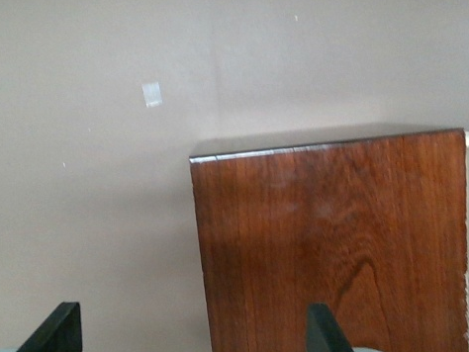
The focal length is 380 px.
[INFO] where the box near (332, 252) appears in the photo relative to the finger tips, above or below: Above.
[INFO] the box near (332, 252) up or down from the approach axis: Down.
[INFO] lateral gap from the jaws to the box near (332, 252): Right 12.0 centimetres.
